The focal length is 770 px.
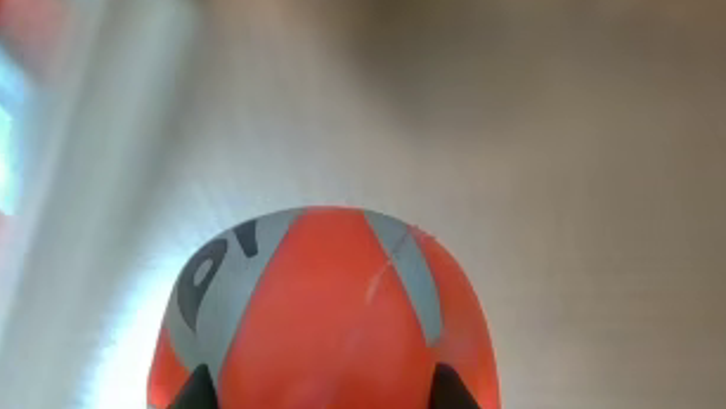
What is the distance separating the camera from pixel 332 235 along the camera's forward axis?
95 millimetres

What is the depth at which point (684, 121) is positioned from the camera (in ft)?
0.725

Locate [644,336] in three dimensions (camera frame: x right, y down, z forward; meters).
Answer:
(0.082, 0.038, 0.233)

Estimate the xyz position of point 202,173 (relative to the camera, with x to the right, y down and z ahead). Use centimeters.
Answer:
(-4.6, -0.9, 21.8)

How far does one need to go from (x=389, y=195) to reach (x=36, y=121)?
0.102m

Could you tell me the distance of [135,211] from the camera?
21.8cm

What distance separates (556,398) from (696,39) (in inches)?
4.37

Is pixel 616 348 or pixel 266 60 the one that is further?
pixel 616 348

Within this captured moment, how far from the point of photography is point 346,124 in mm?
217

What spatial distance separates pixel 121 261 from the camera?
0.725ft

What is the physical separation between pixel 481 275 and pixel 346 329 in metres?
0.147

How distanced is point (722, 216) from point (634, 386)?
0.056 m

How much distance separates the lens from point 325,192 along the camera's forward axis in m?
0.220

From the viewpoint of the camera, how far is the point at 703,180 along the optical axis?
0.736ft

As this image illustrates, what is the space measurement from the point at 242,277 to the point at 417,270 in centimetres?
2.1

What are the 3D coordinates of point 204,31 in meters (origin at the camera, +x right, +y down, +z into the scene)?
(-0.045, -0.048, 0.210)

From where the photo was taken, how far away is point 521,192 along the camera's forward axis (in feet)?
0.731

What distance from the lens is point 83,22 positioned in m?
0.206

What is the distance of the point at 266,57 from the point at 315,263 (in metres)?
0.132
